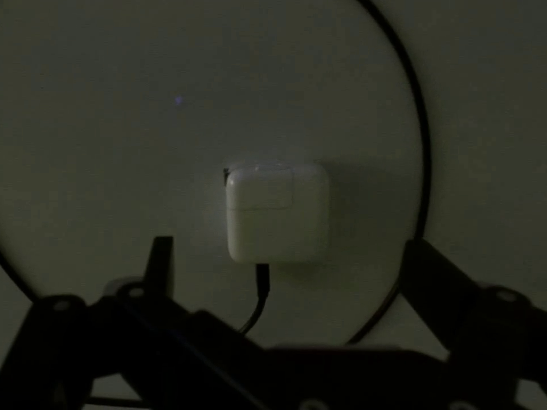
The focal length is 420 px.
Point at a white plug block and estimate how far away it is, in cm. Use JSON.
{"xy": [277, 192], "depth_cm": 18.2}
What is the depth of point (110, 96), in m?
0.201
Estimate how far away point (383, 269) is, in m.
0.219
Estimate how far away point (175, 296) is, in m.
0.225
